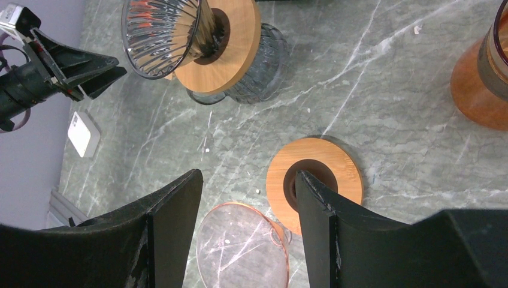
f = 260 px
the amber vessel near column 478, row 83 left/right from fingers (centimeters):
right 16.9
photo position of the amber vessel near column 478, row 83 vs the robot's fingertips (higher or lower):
higher
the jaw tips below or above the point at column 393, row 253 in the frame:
above
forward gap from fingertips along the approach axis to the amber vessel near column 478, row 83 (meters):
0.076
